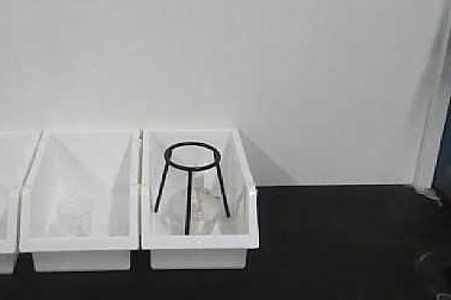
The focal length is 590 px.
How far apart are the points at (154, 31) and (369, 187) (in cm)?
45.7
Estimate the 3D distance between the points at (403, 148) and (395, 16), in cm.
23.0
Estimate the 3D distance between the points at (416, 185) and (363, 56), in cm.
25.8
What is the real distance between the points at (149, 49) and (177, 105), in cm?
10.2
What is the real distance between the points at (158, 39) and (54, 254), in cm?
35.1
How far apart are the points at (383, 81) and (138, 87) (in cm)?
39.0
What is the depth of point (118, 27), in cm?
88.1
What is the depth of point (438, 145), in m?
0.963
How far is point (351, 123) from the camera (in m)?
0.956
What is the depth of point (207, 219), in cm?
87.4
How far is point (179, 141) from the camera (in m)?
0.944
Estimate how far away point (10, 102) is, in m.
0.920
